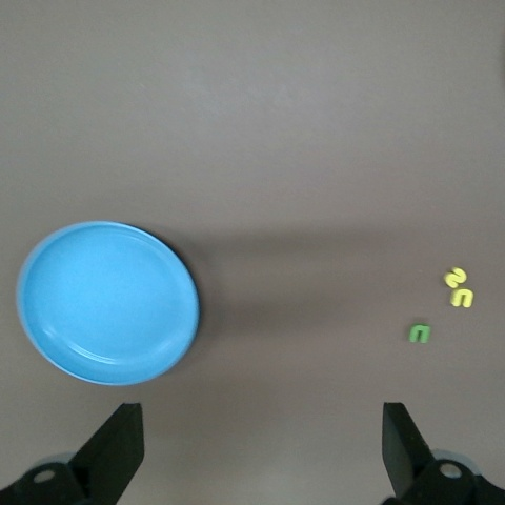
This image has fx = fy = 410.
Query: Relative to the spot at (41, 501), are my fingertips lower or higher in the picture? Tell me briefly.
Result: The fingertips are higher in the picture.
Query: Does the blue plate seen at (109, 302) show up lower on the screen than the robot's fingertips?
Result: Nope.
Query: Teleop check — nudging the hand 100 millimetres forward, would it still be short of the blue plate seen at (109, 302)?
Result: Yep
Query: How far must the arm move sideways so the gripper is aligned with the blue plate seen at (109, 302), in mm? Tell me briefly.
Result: Just about 205 millimetres left.
